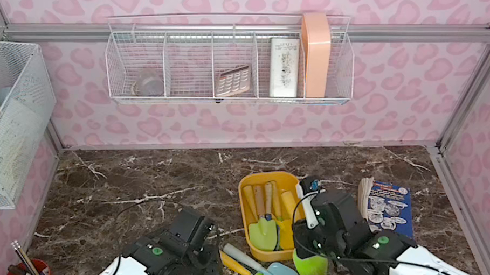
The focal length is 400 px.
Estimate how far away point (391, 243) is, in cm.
59.6
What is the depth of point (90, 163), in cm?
119.6
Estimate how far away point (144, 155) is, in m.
1.218
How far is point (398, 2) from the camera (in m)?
0.947
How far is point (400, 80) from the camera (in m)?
1.108
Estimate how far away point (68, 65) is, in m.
1.061
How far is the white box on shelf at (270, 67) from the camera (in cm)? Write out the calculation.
Real span ≈ 13.8 cm
Edge pixels: (270, 37), (270, 97)
Span in the image = 97 - 37 = 60 px
Distance = focal length × real span / span in the image = 400 × 13.8 / 60 = 92.0 cm
